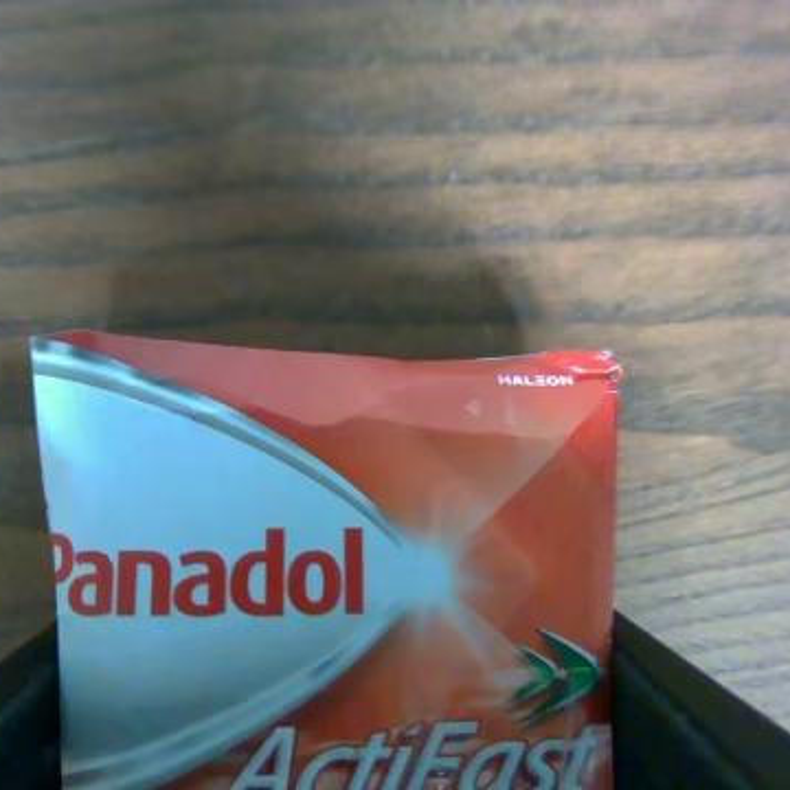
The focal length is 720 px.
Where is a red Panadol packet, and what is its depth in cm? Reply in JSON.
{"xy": [330, 514], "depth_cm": 7.5}
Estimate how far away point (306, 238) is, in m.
0.12
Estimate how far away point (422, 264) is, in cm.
11.9
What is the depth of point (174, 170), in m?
0.12
